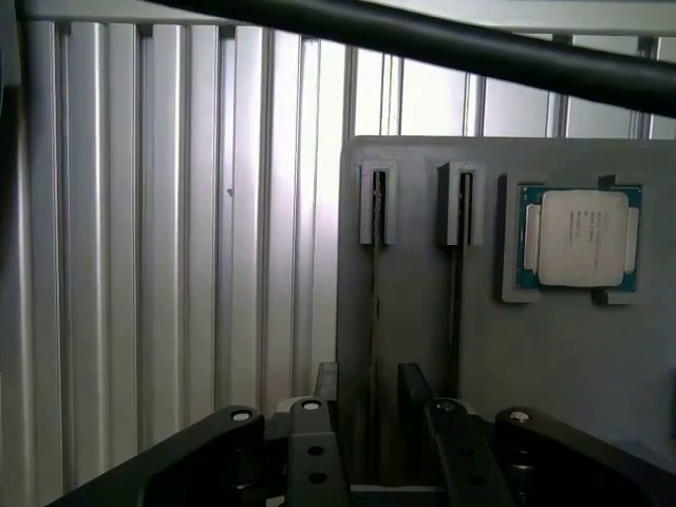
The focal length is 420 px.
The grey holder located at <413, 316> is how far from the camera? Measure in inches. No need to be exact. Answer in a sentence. The distance between the lens and the grey holder located at <413, 316> is 8 inches.
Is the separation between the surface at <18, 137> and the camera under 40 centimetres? yep
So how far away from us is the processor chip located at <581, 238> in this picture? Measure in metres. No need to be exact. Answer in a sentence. Looking through the camera, the processor chip located at <581, 238> is about 0.18 metres away.
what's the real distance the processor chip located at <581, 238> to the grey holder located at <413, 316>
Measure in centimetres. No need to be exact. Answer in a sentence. The real-world distance between the processor chip located at <581, 238> and the grey holder located at <413, 316> is approximately 8 centimetres.
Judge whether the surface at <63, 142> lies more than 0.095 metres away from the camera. yep
